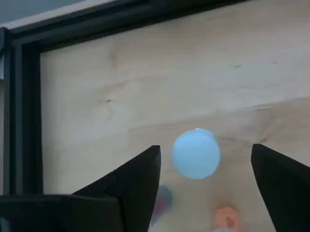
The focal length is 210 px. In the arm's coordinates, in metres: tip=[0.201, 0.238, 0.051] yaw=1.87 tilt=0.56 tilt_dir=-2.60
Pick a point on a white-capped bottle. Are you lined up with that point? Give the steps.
White-capped bottle: pixel (197, 153)
Spot straight below the gripper: (205, 154)
Error right in the image ~ -0.005 m
Error up in the image ~ 0.001 m
Image right, in the arm's axes = (cos(yaw), sin(yaw)) = (cos(1.87), sin(1.87)) = (-0.295, 0.956)
Image up, in the arm's axes = (-sin(yaw), cos(yaw)) = (-0.956, -0.295)
Move = error right * image right + error up * image up = -0.005 * (-0.295, 0.956) + 0.001 * (-0.956, -0.295) = (0.001, -0.005) m
Target = tip + move = (0.201, 0.238) + (0.001, -0.005) = (0.202, 0.233) m
Length of the move = sqrt(0.001**2 + (-0.005)**2) = 0.005 m
Lined up (within 0.02 m)? 0.005 < 0.02, so yes
